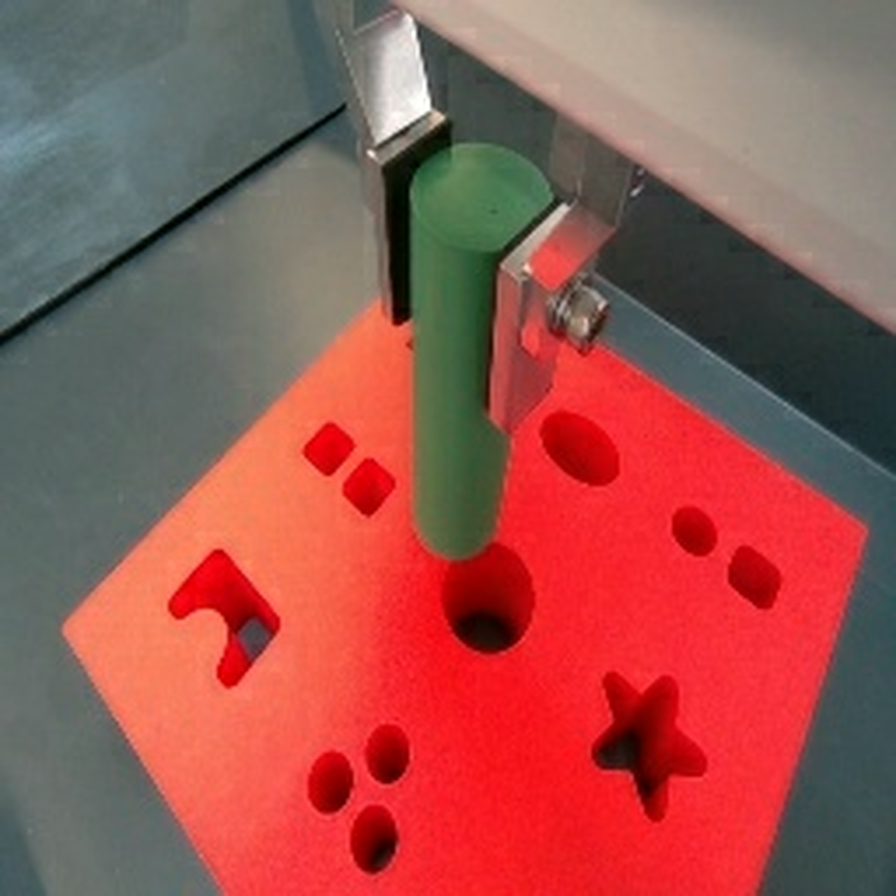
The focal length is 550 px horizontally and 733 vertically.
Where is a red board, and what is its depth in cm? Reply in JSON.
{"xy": [621, 691], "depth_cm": 19.8}
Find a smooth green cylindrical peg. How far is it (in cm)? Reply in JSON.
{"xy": [470, 204], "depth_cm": 12.4}
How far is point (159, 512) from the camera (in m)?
0.290
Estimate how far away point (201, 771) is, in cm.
18.3
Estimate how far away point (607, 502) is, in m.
0.229
